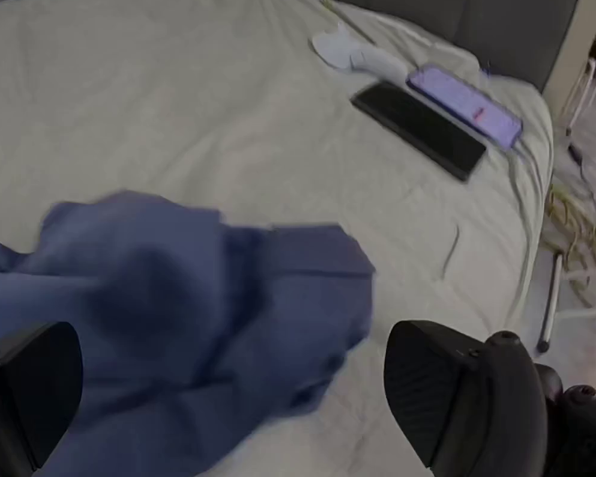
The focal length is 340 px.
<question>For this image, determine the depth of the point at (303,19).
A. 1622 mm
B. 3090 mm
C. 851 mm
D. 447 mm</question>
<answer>D.</answer>
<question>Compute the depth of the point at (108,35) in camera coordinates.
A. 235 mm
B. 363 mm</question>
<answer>B.</answer>
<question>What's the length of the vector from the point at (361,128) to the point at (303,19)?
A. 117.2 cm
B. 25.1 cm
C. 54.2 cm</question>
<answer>B.</answer>
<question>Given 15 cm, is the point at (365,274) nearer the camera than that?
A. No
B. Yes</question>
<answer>A.</answer>
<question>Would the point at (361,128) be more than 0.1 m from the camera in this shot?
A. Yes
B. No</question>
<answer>A.</answer>
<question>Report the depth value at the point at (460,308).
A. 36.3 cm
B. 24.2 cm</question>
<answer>B.</answer>
